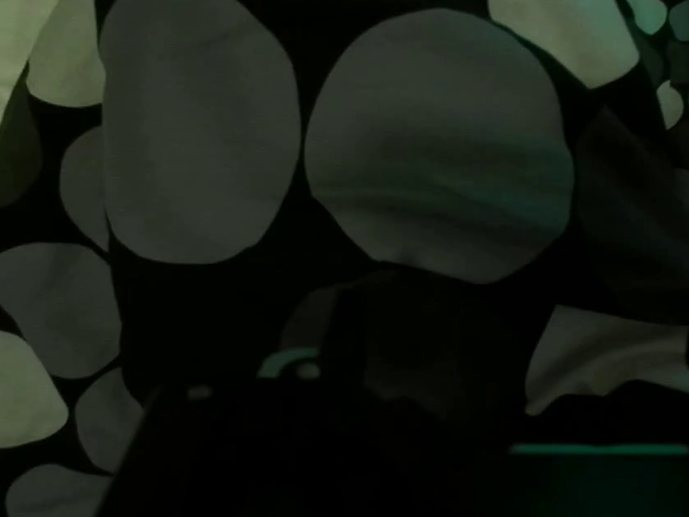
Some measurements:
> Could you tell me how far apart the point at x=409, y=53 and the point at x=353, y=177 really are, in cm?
5.6 centimeters.
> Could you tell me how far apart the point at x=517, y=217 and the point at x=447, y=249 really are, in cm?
3.3 centimeters.
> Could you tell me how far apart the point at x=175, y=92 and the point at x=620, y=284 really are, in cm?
20.9 centimeters.
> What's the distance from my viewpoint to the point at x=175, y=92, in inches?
10.5 inches.
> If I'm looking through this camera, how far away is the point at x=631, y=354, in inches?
10.3 inches.
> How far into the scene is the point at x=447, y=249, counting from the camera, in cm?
25.8 centimeters.
